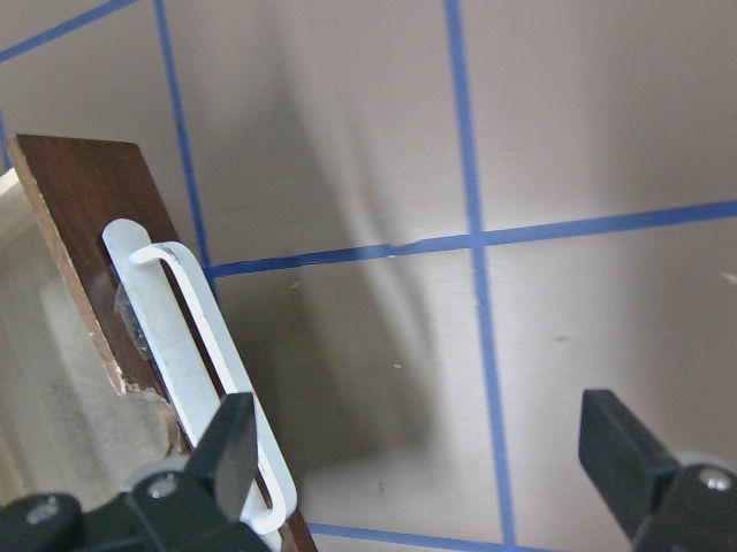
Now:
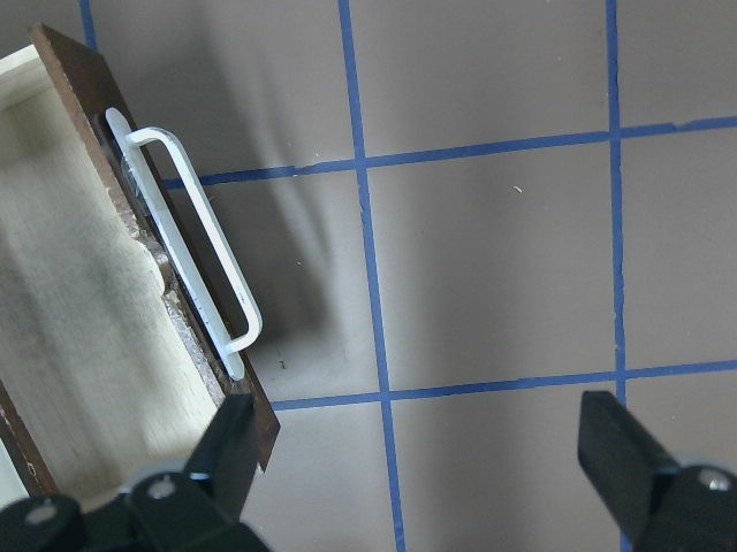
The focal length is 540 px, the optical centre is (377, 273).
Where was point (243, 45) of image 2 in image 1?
[328, 94]
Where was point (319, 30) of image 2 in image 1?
[419, 64]
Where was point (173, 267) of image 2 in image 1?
[179, 423]
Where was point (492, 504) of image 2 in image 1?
out of view
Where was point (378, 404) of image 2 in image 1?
out of view
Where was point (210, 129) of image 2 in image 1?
[294, 198]
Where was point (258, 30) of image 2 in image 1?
[345, 73]
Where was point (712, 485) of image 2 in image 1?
on the gripper
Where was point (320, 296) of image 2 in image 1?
[425, 409]
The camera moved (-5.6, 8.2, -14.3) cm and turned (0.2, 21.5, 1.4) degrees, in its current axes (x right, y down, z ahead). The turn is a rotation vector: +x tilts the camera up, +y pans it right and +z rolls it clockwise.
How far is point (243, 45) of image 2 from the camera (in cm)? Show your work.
Same point in image 1: (328, 94)
Lens distortion: small
Corrected for the turn = (328, 94) rotated by (-0.2, -21.5, -1.4) degrees = (101, 80)
Disparity in x = 101 - 243 = -142 px
Pixels from centre = 101 - 377 = -276 px
Depth = (focal length * move right - pixels from centre * move ahead) / disparity = (540 * (-5.6) - (-276) * (-14.3)) / (-142) = (-3024 - 3946.8) / (-142) = -6970.8 / (-142) = 49.1 cm
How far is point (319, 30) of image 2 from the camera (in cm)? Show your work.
Same point in image 1: (419, 64)
Lens distortion: small
Corrected for the turn = (419, 64) rotated by (-0.2, -21.5, -1.4) degrees = (206, 58)
Disparity in x = 206 - 319 = -113 px
Pixels from centre = 206 - 377 = -171 px
Depth = (focal length * move right - pixels from centre * move ahead) / disparity = (540 * (-5.6) - (-171) * (-14.3)) / (-113) = (-3024 - 2445.3) / (-113) = -5469.3 / (-113) = 48.4 cm
